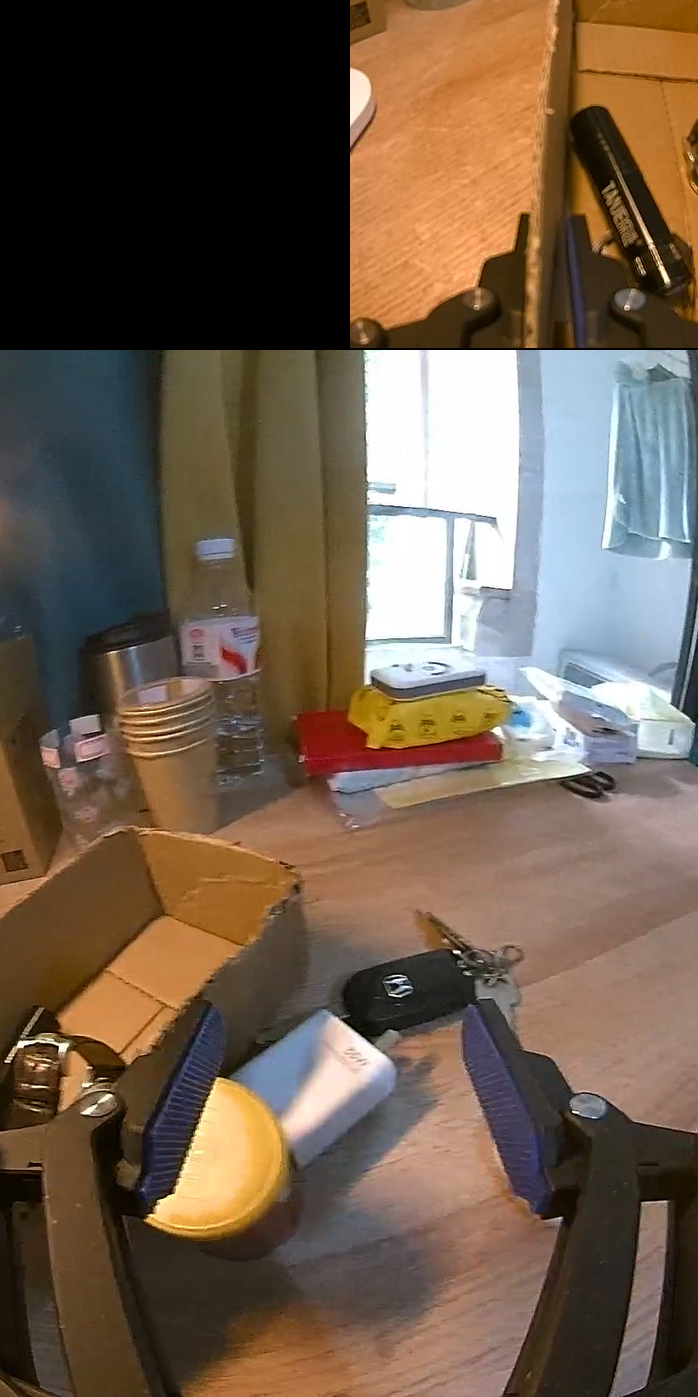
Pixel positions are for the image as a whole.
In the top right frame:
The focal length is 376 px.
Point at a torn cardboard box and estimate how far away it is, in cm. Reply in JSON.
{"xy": [673, 26], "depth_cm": 24.2}
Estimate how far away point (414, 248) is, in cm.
13.9
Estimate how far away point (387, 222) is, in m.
0.14
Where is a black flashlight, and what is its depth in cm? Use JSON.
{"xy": [627, 197], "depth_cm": 13.4}
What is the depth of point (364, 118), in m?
0.17
